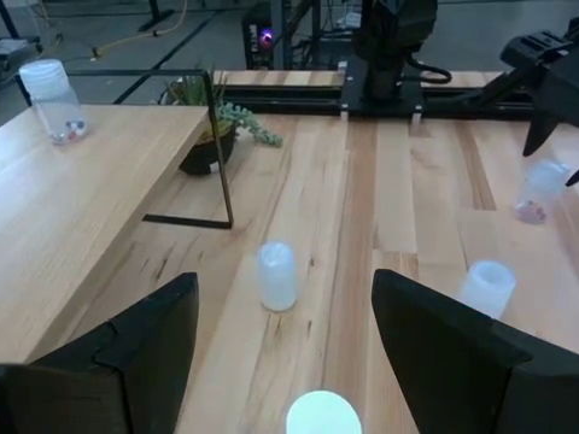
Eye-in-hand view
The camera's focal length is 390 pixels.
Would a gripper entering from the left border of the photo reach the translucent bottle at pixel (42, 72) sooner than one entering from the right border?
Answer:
yes
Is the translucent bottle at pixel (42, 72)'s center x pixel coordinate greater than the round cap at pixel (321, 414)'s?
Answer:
no
